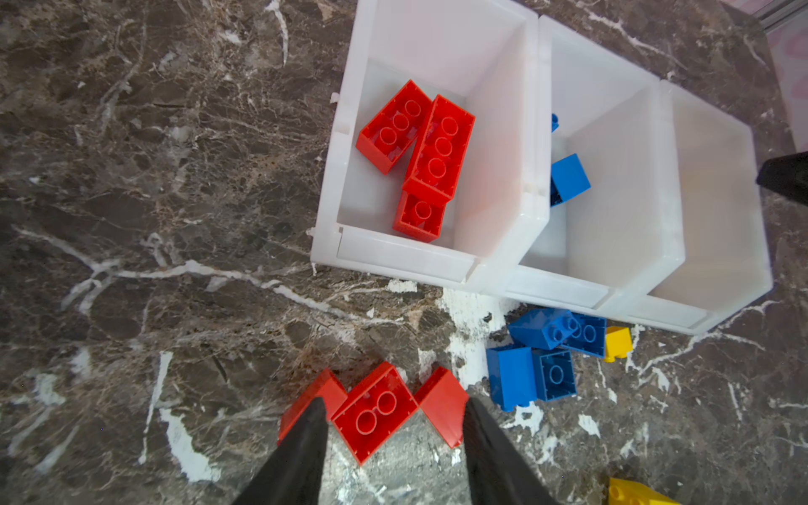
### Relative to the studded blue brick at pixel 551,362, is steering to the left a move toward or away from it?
away from

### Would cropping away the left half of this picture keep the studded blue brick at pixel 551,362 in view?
yes

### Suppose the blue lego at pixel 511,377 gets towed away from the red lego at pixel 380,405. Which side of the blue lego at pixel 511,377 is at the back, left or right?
left

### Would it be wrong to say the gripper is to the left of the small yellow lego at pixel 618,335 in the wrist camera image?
no

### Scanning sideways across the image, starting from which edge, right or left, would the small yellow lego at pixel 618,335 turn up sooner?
right

